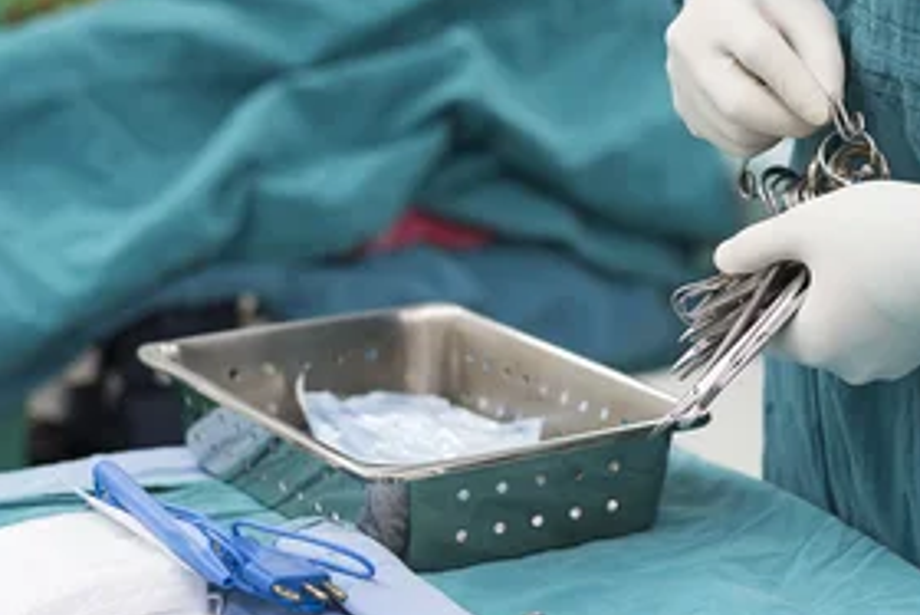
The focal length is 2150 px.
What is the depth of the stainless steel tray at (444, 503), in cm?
128.2
